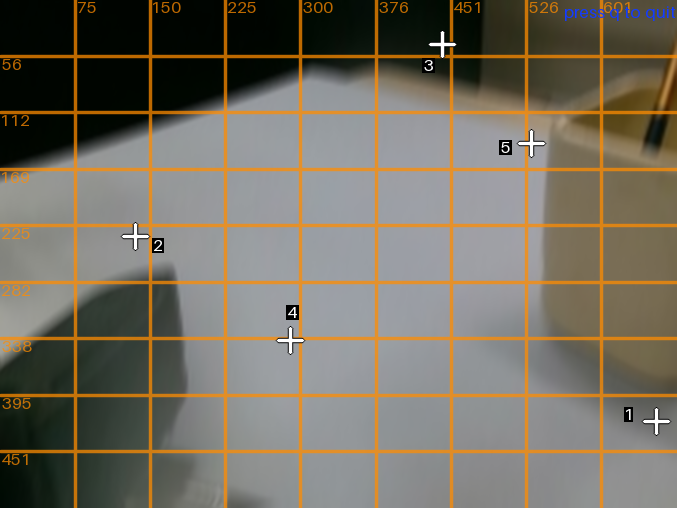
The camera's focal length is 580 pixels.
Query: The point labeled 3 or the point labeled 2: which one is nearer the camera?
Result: the point labeled 2
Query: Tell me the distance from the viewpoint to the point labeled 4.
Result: 31.2 centimeters
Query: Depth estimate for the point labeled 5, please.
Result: 46.9 centimeters
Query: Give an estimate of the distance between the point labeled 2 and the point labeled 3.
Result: 108.9 centimeters
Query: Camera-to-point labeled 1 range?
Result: 23.1 centimeters
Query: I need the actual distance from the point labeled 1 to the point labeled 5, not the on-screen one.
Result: 29.0 centimeters
